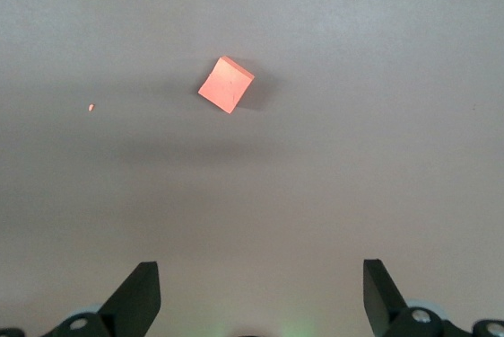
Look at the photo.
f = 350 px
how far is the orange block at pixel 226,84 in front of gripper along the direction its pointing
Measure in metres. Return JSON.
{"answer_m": 0.376}
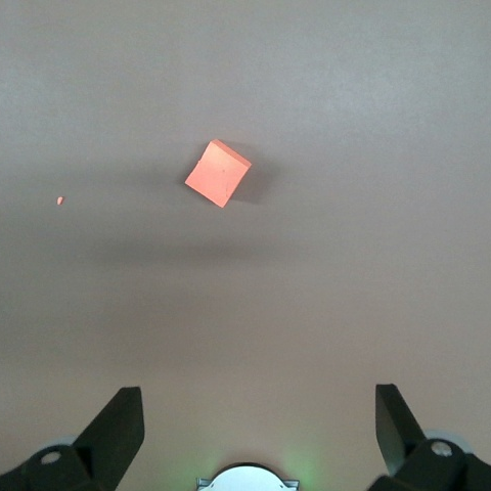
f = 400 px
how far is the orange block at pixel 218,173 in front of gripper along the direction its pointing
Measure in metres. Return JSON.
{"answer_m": 0.360}
